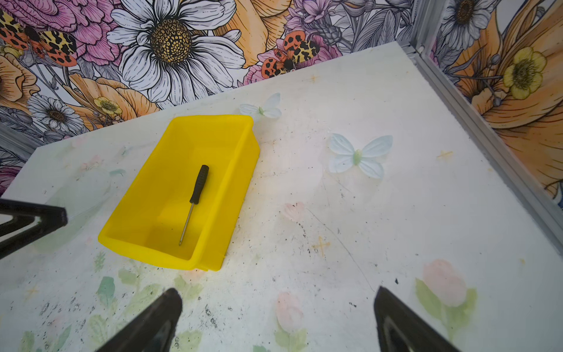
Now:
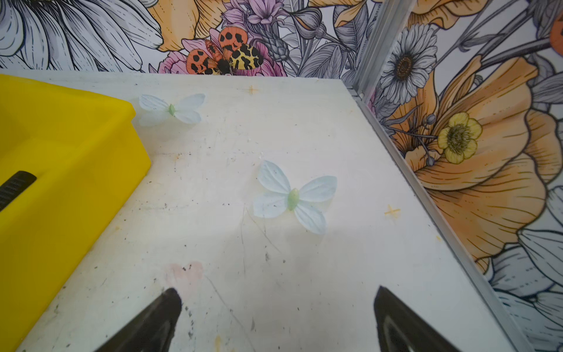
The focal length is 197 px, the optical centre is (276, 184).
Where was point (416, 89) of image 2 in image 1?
[479, 31]
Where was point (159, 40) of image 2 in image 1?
[243, 61]
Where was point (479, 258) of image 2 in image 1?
[548, 185]
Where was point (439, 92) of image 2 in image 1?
[502, 30]
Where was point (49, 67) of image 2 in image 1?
[183, 101]
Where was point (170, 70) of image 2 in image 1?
[251, 80]
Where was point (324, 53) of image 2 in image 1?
[376, 21]
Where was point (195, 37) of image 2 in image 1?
[266, 50]
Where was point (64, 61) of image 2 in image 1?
[190, 94]
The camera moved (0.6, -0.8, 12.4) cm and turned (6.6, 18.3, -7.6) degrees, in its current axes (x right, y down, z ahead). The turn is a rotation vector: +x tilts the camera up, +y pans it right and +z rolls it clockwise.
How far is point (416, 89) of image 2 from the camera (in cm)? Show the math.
In image 1: (479, 31)
Lens distortion: small, but non-square pixels can throw off triangulation
Depth by eye ≈ 34.4 cm
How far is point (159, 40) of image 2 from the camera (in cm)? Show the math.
In image 1: (243, 61)
Lens distortion: small, but non-square pixels can throw off triangulation
Depth by eye ≈ 36.0 cm
